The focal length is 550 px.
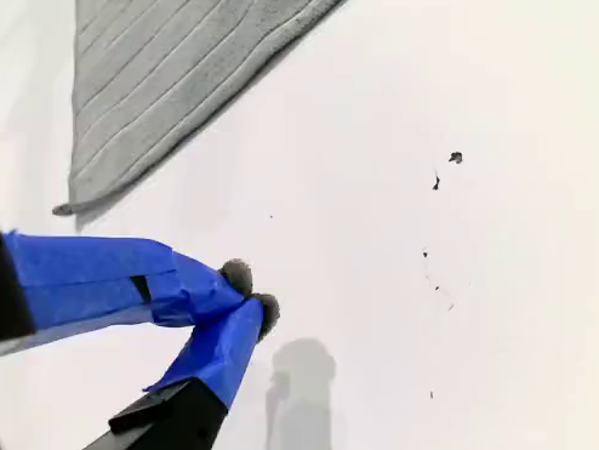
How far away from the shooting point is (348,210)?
15.9 cm

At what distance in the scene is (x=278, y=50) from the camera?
0.680ft

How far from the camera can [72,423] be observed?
0.657 ft

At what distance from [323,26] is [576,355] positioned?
13.8 cm

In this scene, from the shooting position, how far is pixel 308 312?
156 millimetres

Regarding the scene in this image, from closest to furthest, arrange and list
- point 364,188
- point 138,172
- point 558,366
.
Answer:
1. point 558,366
2. point 364,188
3. point 138,172

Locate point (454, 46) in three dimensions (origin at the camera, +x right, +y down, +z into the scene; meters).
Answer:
(0.044, -0.050, 0.158)

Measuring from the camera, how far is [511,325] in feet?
0.406

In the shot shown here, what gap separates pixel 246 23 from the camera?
223mm

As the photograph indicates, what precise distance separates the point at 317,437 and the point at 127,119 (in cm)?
18.4

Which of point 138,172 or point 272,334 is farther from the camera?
point 138,172

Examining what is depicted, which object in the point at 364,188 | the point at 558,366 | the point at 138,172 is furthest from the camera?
the point at 138,172

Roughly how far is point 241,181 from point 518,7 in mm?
100

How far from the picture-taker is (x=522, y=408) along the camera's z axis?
117mm

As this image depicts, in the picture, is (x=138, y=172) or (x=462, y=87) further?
(x=138, y=172)

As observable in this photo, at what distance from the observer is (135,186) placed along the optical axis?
24.0cm

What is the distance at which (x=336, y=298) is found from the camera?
0.152 metres

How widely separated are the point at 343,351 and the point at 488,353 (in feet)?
0.123

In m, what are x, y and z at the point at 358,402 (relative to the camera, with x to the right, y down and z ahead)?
(0.015, 0.045, 0.137)

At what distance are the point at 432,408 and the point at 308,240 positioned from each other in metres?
0.060

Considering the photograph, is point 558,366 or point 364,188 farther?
point 364,188

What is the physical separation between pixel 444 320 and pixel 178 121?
148 millimetres

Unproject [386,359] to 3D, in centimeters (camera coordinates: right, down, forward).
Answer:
(2.2, 3.4, 13.7)
